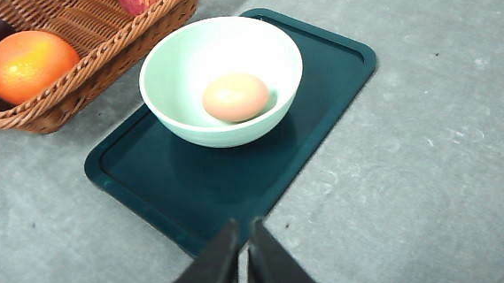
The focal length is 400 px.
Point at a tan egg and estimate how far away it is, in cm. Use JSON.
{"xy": [235, 96], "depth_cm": 32.9}
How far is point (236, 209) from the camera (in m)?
0.317
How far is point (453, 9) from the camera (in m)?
0.442
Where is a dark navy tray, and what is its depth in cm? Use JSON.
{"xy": [323, 93], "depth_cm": 38.2}
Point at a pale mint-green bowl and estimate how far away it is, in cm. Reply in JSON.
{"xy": [173, 83], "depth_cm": 35.7}
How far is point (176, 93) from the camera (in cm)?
35.7
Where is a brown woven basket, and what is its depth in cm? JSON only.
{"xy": [35, 115], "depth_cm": 32.5}
